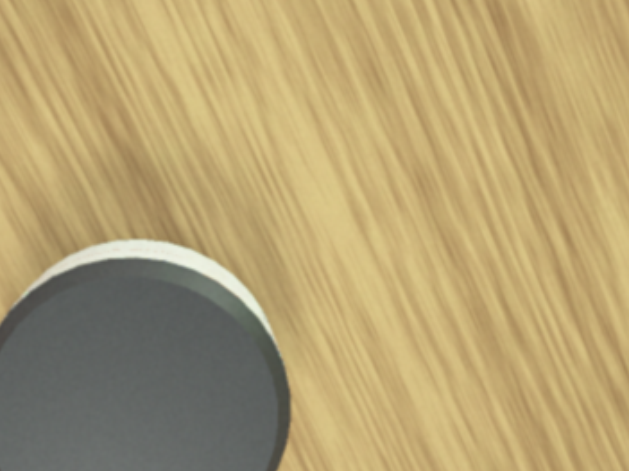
**Question:** Depth reading at the can @ <133, 400>?
**Answer:** 19 cm

**Question:** Depth reading at the surface at <178, 137>?
**Answer:** 21 cm

**Question:** Depth reading at the surface at <303, 346>?
**Answer:** 23 cm

